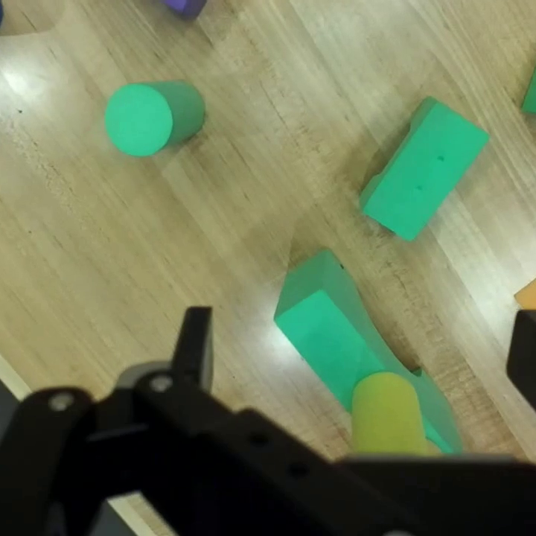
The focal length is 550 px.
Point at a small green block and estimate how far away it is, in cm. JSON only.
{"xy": [406, 192], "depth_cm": 32.1}
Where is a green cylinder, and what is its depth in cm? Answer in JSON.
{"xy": [154, 116], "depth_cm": 28.8}
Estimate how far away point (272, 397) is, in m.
0.431
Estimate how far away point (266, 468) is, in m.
0.083
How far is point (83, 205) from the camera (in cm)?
39.8
